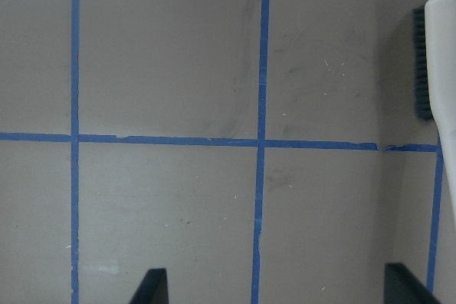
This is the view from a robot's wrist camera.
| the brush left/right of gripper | right |
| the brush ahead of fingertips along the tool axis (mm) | 263 |
